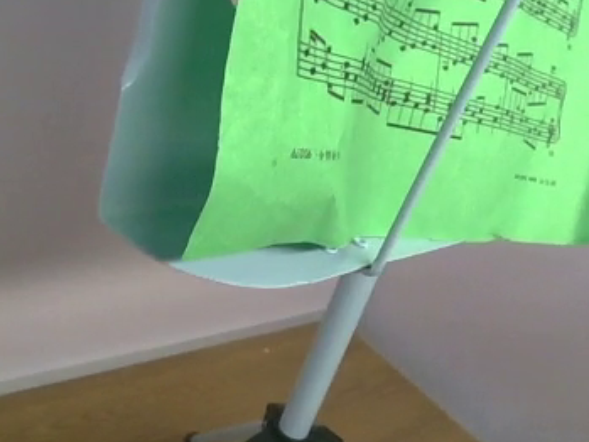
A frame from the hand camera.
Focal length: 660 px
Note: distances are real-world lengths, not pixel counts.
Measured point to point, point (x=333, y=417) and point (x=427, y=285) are 26.9 cm apart.
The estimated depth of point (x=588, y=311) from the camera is 82.8 cm.
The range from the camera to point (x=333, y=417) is 82.5 cm.
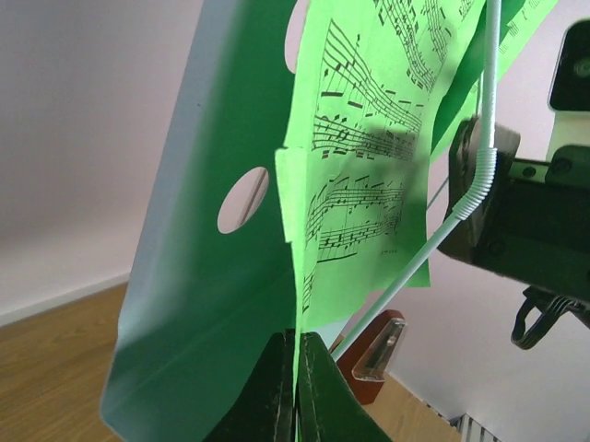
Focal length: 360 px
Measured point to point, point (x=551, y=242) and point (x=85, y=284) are 72.0 cm apart.
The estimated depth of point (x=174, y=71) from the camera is 55.4 cm.
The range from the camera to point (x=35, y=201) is 49.8 cm.
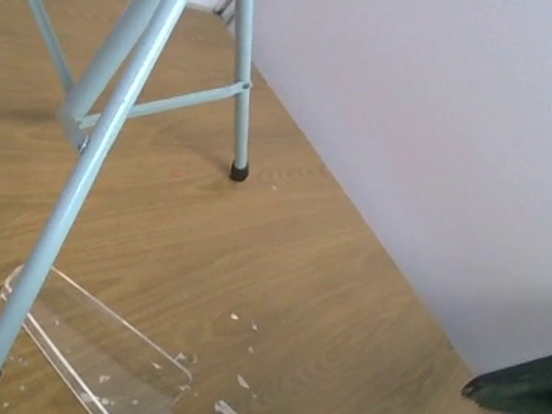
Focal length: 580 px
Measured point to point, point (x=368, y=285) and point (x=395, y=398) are 14.7 cm apart.
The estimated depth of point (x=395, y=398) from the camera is 59.5 cm.
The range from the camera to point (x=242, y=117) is 54.0 cm.
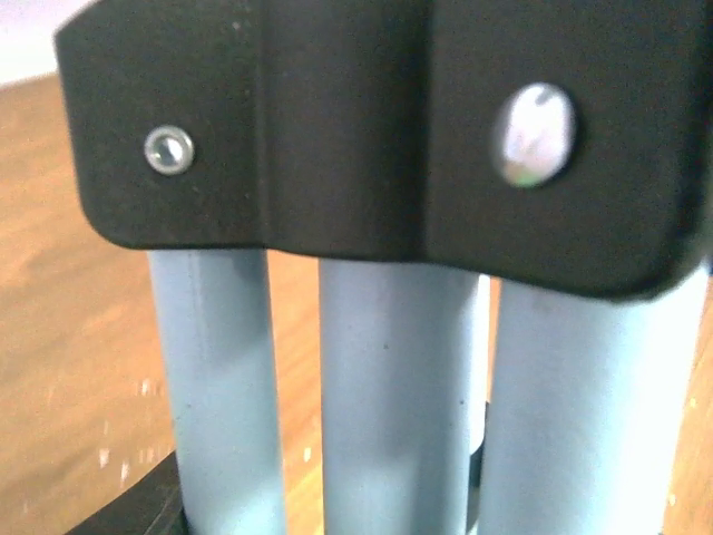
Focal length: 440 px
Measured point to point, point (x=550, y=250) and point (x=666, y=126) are 1.4 cm apart.
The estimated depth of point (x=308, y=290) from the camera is 34.0 cm.
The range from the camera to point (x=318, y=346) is 31.6 cm.
